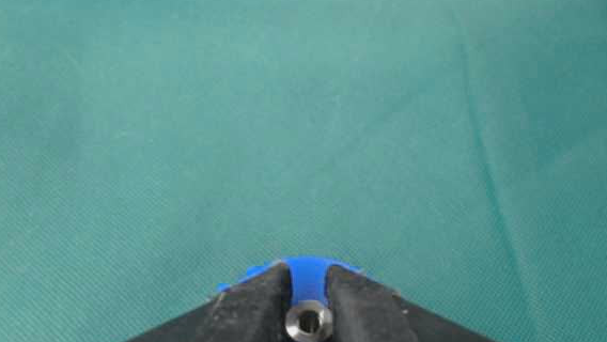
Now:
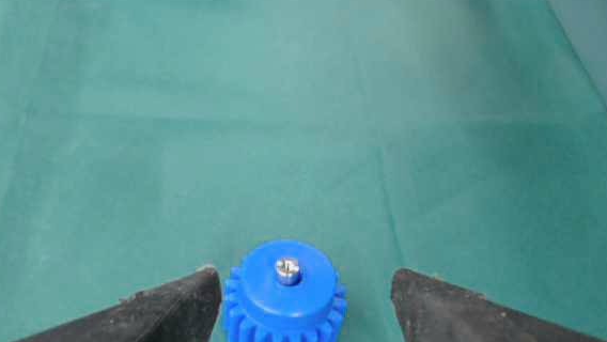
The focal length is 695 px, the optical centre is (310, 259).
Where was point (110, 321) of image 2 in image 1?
on the gripper
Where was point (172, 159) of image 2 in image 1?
[104, 69]
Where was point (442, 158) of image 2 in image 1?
[569, 62]
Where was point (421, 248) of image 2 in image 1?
[545, 234]
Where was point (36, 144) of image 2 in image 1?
out of view
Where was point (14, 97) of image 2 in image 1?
out of view
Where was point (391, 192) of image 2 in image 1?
[487, 127]
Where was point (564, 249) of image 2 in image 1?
out of view
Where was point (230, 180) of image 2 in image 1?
[205, 106]
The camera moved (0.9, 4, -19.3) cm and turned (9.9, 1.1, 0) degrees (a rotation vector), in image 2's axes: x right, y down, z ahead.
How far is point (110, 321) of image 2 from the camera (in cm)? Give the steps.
Same point in image 1: it moves with the camera, so can't triangulate
Depth ≈ 10.5 cm
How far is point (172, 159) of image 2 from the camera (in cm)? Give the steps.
Same point in image 1: (104, 69)
Lens distortion: small
With the camera's turn undone = (104, 69) rotated by (-9.9, -1.1, 0) degrees = (96, 193)
Parallax in x = 96 − 172 = -76 px
Pixels from centre = 96 − 310 = -214 px
Depth = (focal length × move right − pixels from centre × move ahead) ÷ parallax = (695 × 0.9 − (-214) × (-19.3)) ÷ (-76) = (625.5 − 4130.2) ÷ (-76) = -3504.7 ÷ (-76) = 46.1 cm
